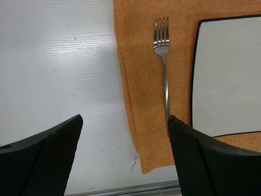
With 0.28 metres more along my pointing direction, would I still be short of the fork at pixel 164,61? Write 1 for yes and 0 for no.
0
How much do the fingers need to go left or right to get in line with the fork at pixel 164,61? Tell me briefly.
0.061 metres right or so.
